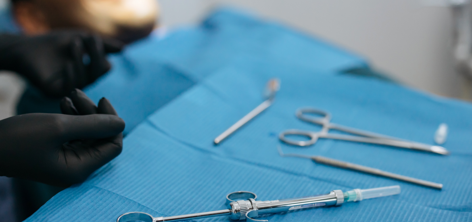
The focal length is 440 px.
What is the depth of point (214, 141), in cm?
41.1
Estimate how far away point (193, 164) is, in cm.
38.2
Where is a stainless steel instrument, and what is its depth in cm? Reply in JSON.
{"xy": [349, 138], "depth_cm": 42.9}
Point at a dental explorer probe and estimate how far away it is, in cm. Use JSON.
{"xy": [362, 169], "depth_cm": 38.1}
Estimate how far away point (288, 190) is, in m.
0.359
